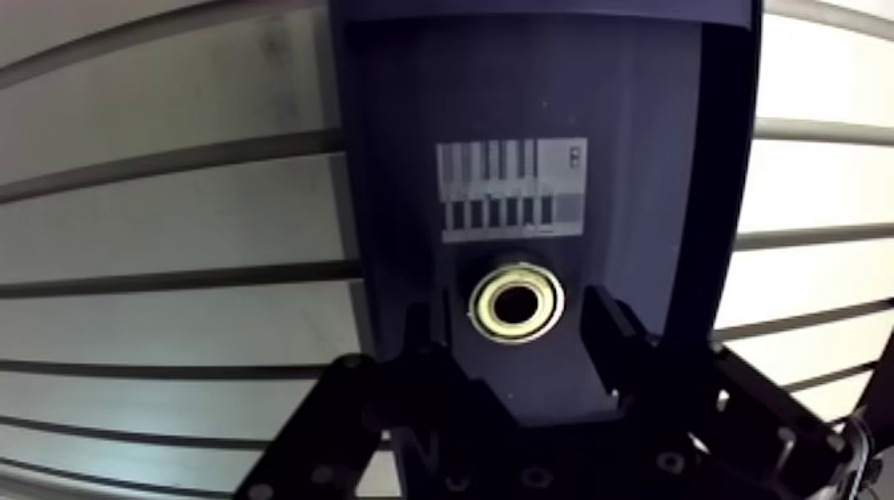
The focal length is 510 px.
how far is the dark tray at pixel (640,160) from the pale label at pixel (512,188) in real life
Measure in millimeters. 46 mm.
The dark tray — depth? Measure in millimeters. 163 mm.
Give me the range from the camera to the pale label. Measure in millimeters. 168 mm.
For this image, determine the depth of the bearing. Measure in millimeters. 180 mm.
